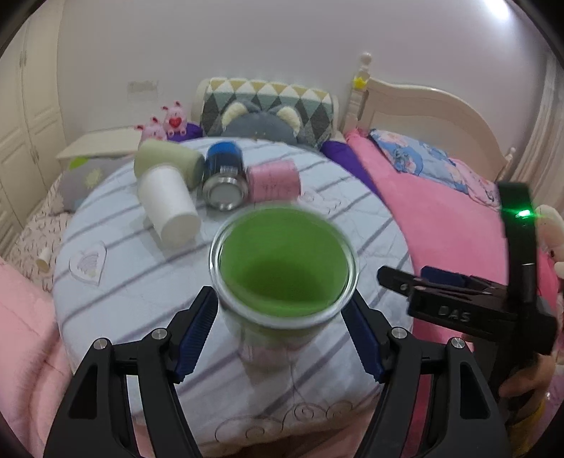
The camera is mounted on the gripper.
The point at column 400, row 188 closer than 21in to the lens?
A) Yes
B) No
B
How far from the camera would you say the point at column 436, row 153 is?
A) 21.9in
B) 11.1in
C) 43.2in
C
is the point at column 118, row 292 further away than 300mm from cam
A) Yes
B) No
B
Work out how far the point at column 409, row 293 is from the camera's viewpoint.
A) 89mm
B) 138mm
B
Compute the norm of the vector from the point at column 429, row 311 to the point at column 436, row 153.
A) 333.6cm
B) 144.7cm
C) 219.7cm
B
